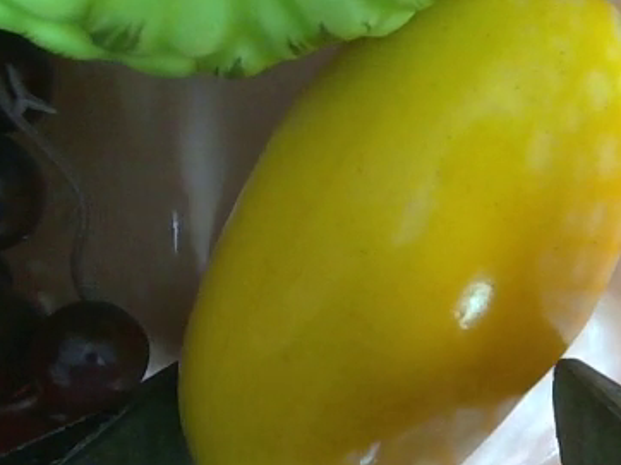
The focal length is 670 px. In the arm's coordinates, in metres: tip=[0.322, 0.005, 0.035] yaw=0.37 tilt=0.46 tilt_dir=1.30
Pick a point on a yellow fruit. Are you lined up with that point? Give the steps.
Yellow fruit: at (421, 242)
Spot straight below the gripper: (373, 370)
Error right in the image ≈ -0.005 m, ignoring height (the point only appears right of the landing spot because of the viewpoint)
Error up in the image ≈ 0.051 m
Image right, in the arm's axes = (cos(yaw), sin(yaw)) = (cos(0.37), sin(0.37)) = (0.932, 0.362)
Image up, in the arm's axes = (-sin(yaw), cos(yaw)) = (-0.362, 0.932)
Move = error right · image right + error up · image up = -0.005 · (0.932, 0.362) + 0.051 · (-0.362, 0.932) = (-0.023, 0.046) m
Target = tip + move = (0.322, 0.005) + (-0.023, 0.046) = (0.299, 0.051) m
Distance to move = √((-0.023)² + 0.046²) = 0.051 m
Lined up (within 0.02 m)? 0.051 ≥ 0.02, so no
